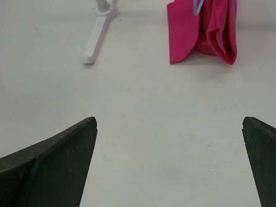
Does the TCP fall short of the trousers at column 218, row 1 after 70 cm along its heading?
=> no
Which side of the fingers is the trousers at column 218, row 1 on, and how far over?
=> right by 85 mm
